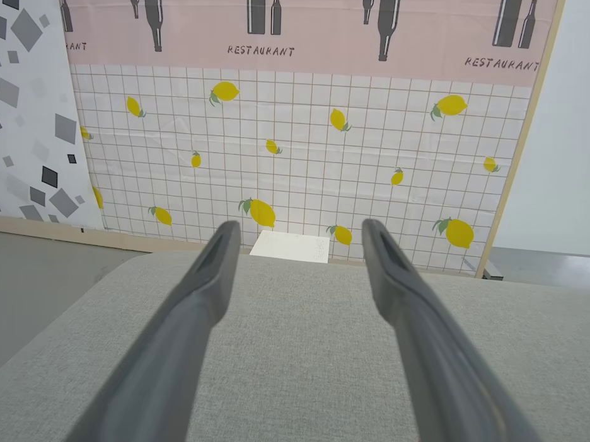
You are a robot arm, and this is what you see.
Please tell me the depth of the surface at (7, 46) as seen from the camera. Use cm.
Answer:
Approximately 82.1 cm.
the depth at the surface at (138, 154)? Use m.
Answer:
Approximately 0.929 m.
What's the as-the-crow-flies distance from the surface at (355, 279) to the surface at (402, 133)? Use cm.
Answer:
Approximately 54.0 cm.
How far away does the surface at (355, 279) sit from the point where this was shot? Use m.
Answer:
Approximately 0.420 m.
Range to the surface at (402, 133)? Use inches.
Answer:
Approximately 31.9 in.
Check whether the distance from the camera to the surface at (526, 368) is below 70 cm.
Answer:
Yes.
